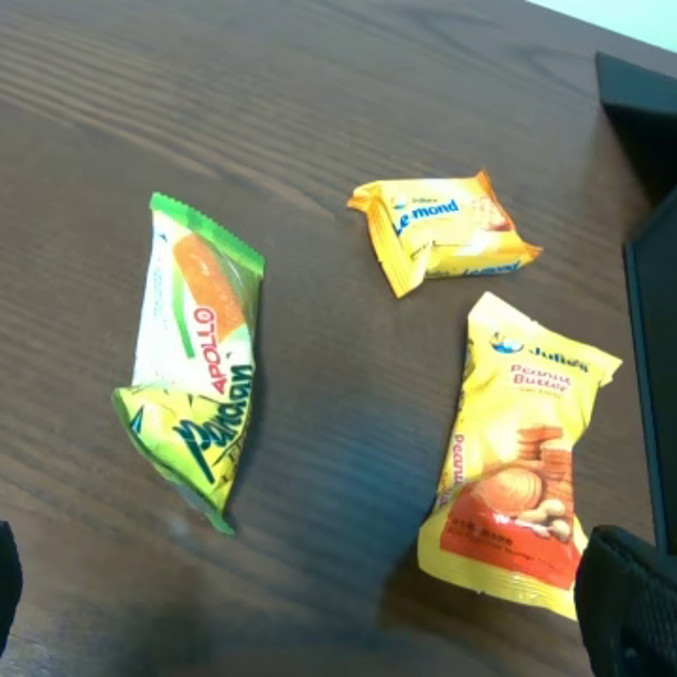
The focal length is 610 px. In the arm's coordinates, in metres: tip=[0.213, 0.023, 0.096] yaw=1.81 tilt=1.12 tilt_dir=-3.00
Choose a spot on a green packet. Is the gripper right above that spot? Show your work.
Green packet: at (183, 405)
Spot straight below the gripper: (214, 670)
Error right in the picture ≈ -0.019 m
Error up in the picture ≈ 0.070 m
Picture right, in the arm's axes = (cos(yaw), sin(yaw)) = (cos(1.81), sin(1.81)) = (-0.237, 0.972)
Picture up, in the arm's axes = (-sin(yaw), cos(yaw)) = (-0.972, -0.237)
Move = error right × picture right + error up × picture up = -0.019 × (-0.237, 0.972) + 0.070 × (-0.972, -0.237) = (-0.064, -0.035) m
Target = tip + move = (0.213, 0.023) + (-0.064, -0.035) = (0.149, -0.012) m
Length of the move = √((-0.064)² + (-0.035)²) = 0.073 m
Lined up (within 0.02 m)? 0.073 ≥ 0.02, so no
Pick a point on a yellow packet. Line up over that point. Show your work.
Yellow packet: at (501, 535)
Spot straight below the gripper: (214, 670)
Error right in the picture ≈ 0.088 m
Error up in the picture ≈ 0.038 m
Picture right, in the arm's axes = (cos(yaw), sin(yaw)) = (cos(1.81), sin(1.81)) = (-0.237, 0.972)
Picture up, in the arm's axes = (-sin(yaw), cos(yaw)) = (-0.972, -0.237)
Move = error right × picture right + error up × picture up = 0.088 × (-0.237, 0.972) + 0.038 × (-0.972, -0.237) = (-0.058, 0.077) m
Target = tip + move = (0.213, 0.023) + (-0.058, 0.077) = (0.155, 0.100) m
Length of the move = √((-0.058)² + 0.077²) = 0.096 m
Lined up already (within 0.02 m)? 0.096 ≥ 0.02, so no
